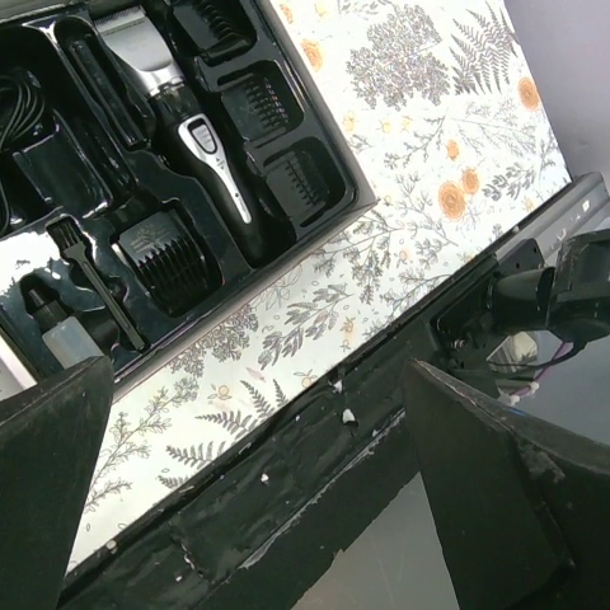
camera range to the slim clipper at (x=191, y=142): 12 inches
tool tip to the small brush at (x=73, y=247) along axis: 5 inches
the slim clipper at (x=191, y=142) left-right offset: Left: 2 inches
lateral move to align with the small brush at (x=73, y=247): Left: 4 inches
